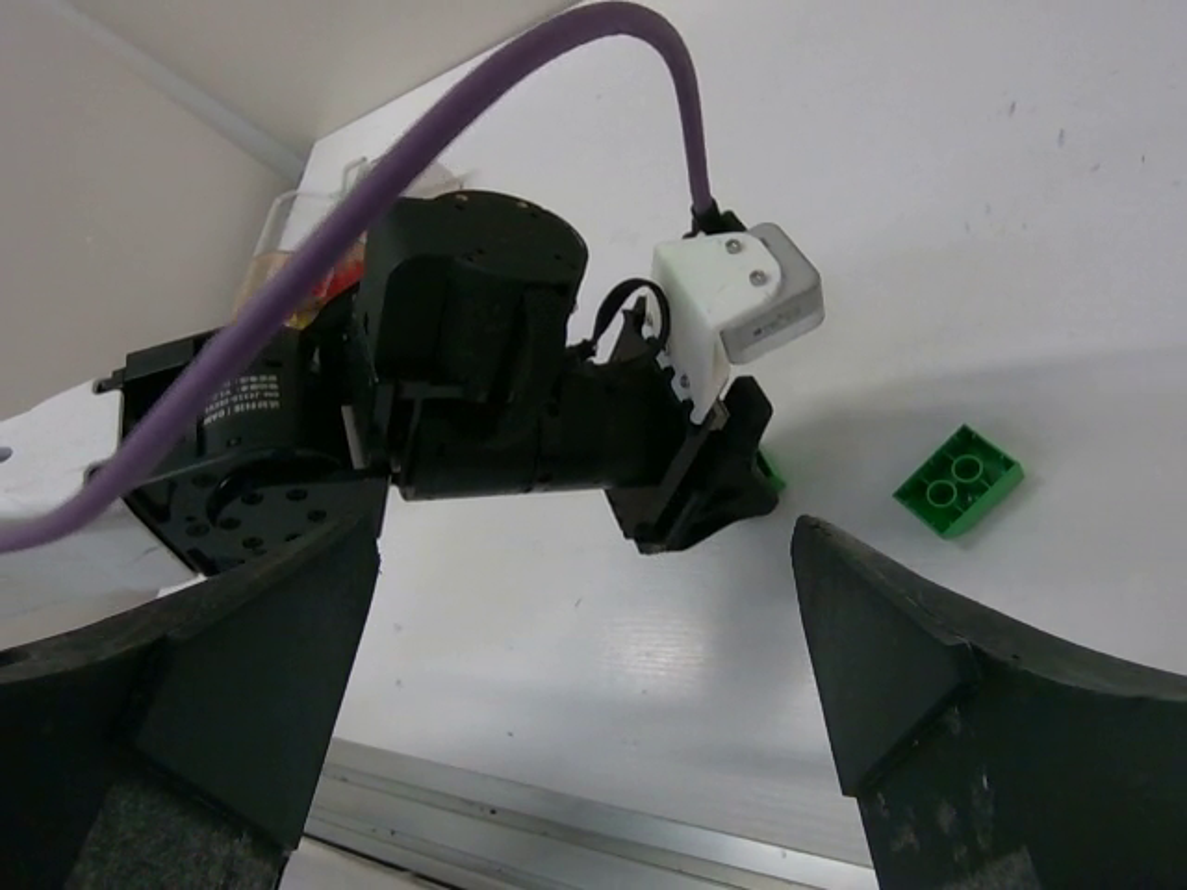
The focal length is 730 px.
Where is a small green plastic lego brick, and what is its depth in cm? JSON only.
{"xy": [970, 473], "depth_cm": 33.8}
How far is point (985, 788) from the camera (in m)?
0.073
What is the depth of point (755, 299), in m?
0.252
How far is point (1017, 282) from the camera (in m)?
0.369
